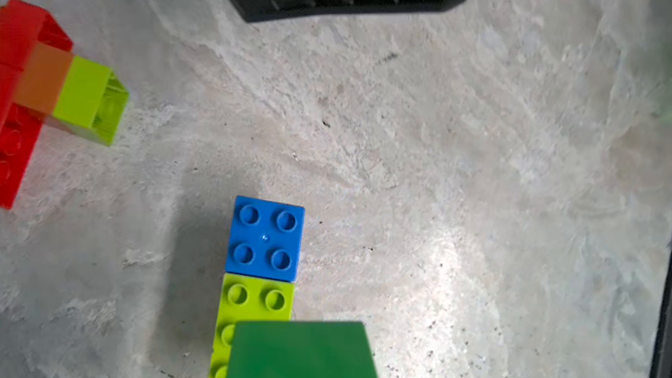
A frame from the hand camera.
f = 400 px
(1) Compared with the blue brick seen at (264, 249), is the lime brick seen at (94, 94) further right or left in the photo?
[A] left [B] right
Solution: A
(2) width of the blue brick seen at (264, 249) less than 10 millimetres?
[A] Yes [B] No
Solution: B
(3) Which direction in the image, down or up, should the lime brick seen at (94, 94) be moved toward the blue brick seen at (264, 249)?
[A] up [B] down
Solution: B
